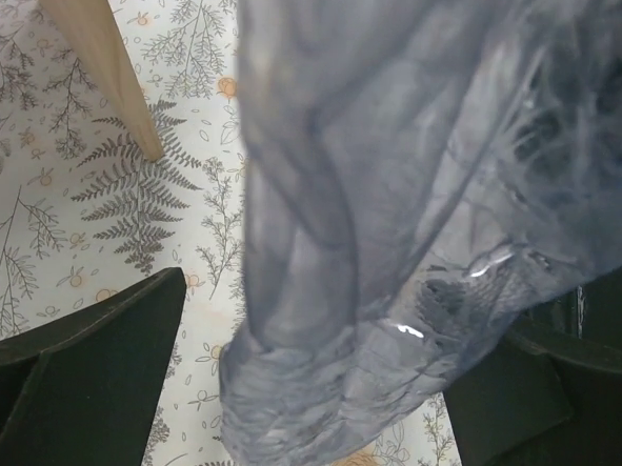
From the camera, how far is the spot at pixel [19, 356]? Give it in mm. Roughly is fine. From where the picture was taken, the spot at pixel [19, 356] is about 74 mm away.
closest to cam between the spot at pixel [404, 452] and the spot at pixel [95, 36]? Measured from the camera, the closer of the spot at pixel [404, 452] and the spot at pixel [95, 36] is the spot at pixel [95, 36].
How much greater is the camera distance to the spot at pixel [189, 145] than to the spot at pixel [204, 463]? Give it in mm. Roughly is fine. Relative to the spot at pixel [204, 463], the spot at pixel [189, 145] is further back by 68 mm.
